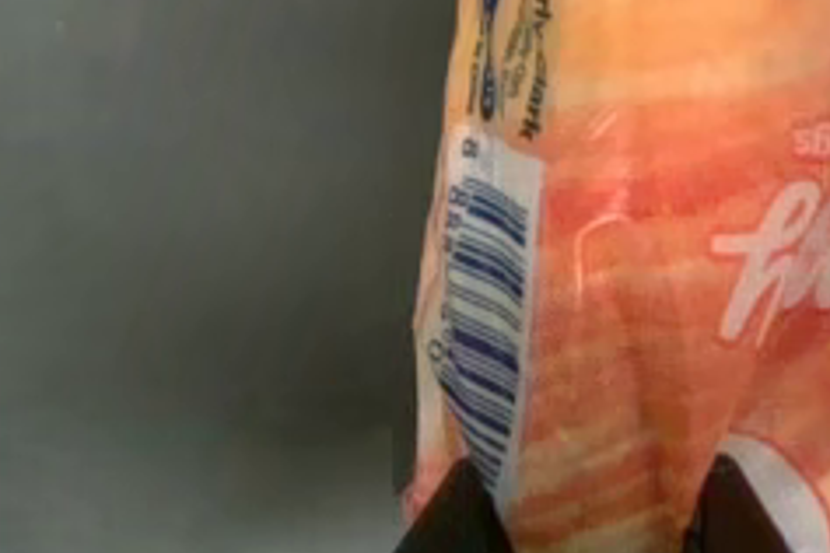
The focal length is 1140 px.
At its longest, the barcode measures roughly 2.3cm.
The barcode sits 7.6cm from the camera.
